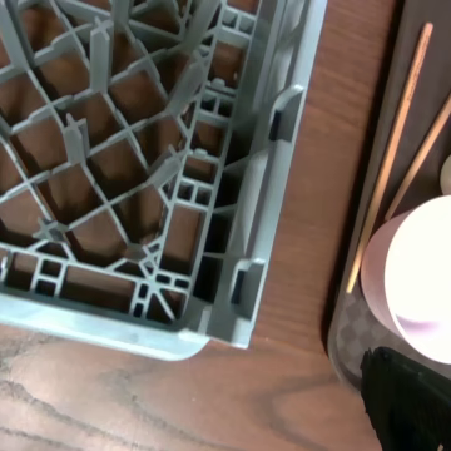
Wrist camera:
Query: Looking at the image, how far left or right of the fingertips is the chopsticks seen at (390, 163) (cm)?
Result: right 18.0
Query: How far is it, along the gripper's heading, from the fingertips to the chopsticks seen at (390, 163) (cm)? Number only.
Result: 25.0
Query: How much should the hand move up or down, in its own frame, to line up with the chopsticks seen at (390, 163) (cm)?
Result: down 2.7
